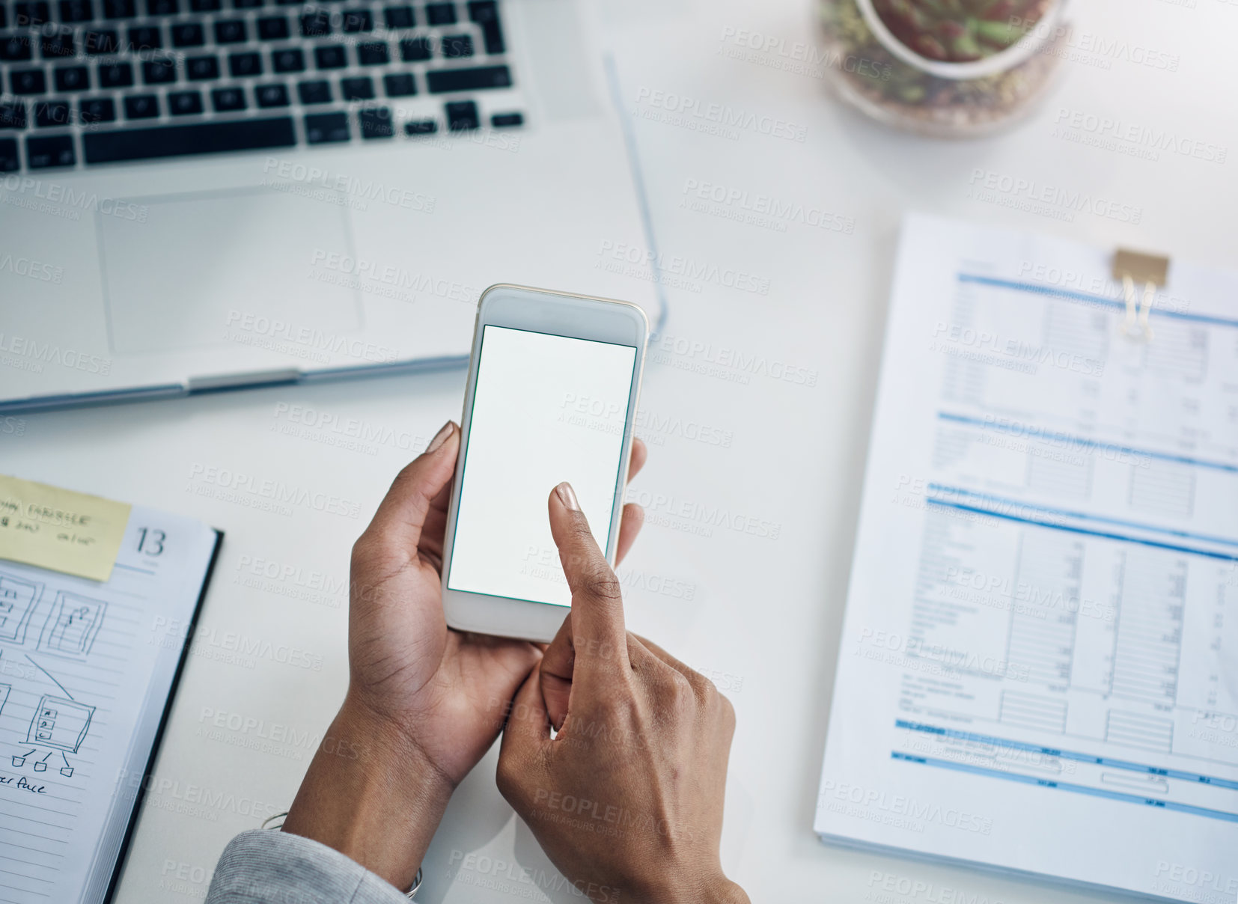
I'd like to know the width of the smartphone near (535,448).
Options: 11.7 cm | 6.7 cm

6.7 cm

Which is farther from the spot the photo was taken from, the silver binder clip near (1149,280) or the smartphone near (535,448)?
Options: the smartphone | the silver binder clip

the silver binder clip

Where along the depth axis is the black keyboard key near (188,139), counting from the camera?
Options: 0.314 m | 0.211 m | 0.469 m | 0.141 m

0.469 m

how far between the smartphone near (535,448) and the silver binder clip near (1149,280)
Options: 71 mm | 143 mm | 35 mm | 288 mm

288 mm

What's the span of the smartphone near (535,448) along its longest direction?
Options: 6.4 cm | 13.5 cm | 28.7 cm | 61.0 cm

13.5 cm

